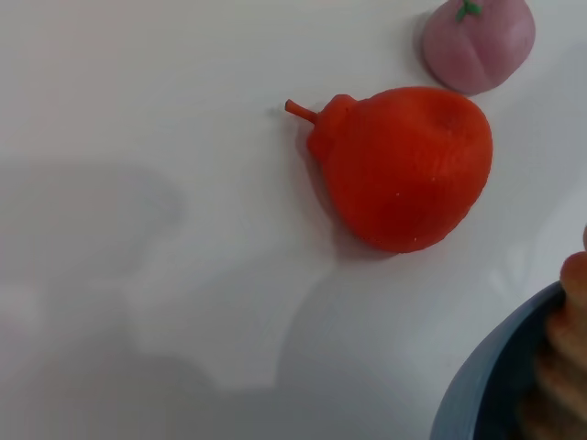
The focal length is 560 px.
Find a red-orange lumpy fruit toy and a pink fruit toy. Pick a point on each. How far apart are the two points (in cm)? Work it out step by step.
Red-orange lumpy fruit toy: at (404, 169), depth ≈ 24.8 cm
Pink fruit toy: at (477, 38), depth ≈ 32.8 cm
Difference in the image plane ≈ 10.2 cm
Depth difference = 32.8 − 24.8 = 8.0 cm
Total distance = √(difference in the image plane² + depth difference²) = √(10.2² + 8.0²) = 13.0 cm
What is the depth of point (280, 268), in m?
0.272
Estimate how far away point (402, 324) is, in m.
0.283
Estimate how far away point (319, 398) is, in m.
0.254
